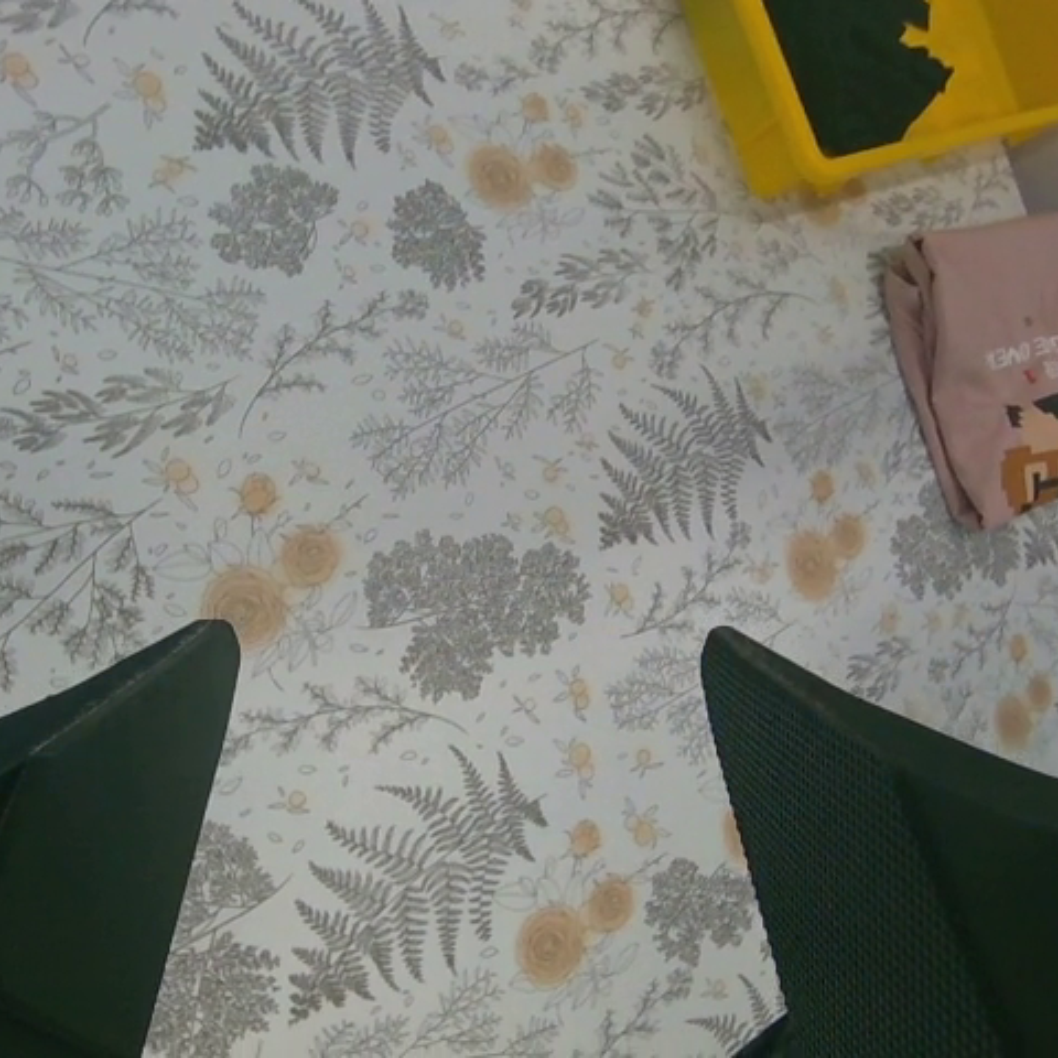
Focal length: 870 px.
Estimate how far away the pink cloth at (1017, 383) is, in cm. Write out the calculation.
Real size ≈ 20.9 cm
Opposite edges: (979, 227), (1047, 501)
Size in pixels = sqrt((1047 - 979)^2 + (501 - 227)^2) = 282 px
Distance = focal length * real size / size in pixels = 870 * 20.9 / 282 = 64.5 cm
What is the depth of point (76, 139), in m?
0.403
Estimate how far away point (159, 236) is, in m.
0.414
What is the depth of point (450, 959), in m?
0.426
